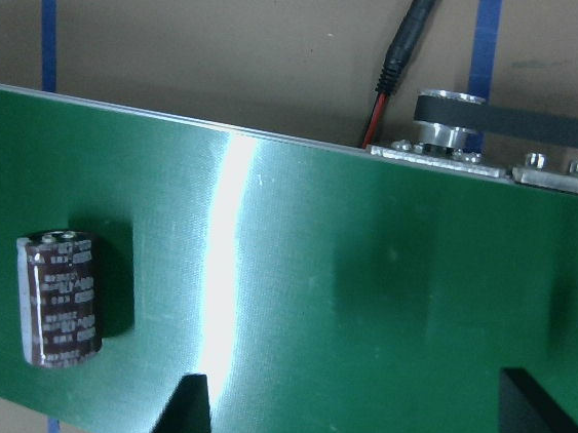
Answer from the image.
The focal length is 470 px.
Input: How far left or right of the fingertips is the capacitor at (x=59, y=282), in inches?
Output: 4.6 inches to the left
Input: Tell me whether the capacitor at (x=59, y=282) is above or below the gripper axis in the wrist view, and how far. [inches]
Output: 1.0 inches up
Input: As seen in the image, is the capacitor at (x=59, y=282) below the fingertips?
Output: no
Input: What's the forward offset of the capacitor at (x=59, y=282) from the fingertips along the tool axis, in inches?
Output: 1.4 inches
